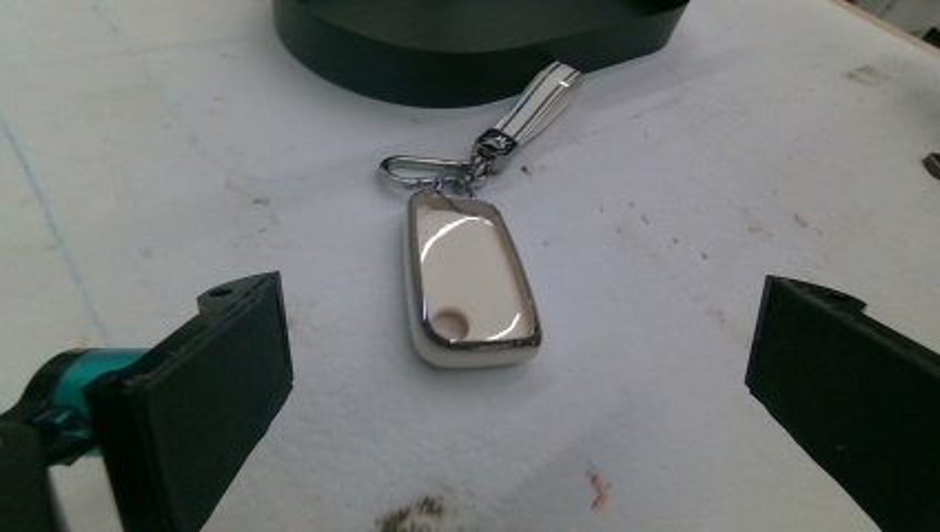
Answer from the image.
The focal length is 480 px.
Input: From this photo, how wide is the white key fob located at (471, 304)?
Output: The white key fob located at (471, 304): about 0.041 metres.
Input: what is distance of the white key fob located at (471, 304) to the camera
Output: About 0.156 metres from the camera.
